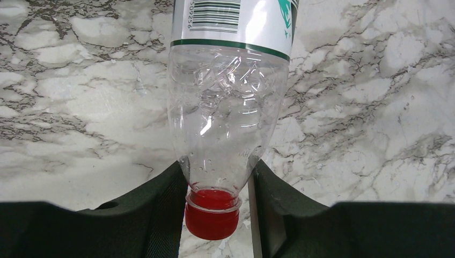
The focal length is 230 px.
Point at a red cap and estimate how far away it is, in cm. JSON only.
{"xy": [212, 206], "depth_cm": 11.3}
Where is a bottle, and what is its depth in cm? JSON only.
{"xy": [233, 34], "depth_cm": 9.4}
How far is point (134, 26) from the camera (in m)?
0.188
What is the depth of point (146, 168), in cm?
19.9
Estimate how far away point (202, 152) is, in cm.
10.8
